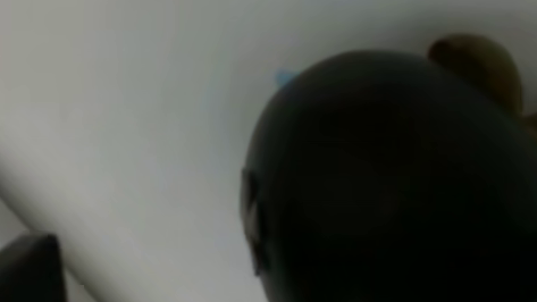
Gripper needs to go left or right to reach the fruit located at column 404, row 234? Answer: That's right.
